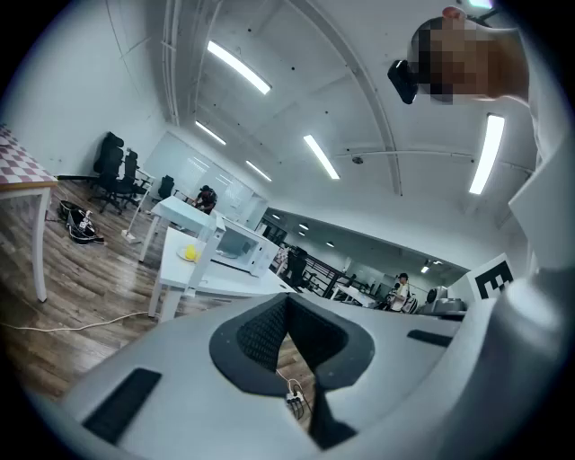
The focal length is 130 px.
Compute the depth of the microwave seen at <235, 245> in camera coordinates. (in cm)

About 97 centimeters.

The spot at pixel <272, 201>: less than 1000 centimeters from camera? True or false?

True

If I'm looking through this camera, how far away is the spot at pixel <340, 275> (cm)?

Around 322 centimeters.

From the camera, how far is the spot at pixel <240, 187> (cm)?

Roughly 561 centimeters from the viewpoint.

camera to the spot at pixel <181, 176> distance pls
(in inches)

About 162 inches from the camera.

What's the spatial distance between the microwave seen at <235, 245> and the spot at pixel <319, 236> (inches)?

Somewhere around 195 inches.

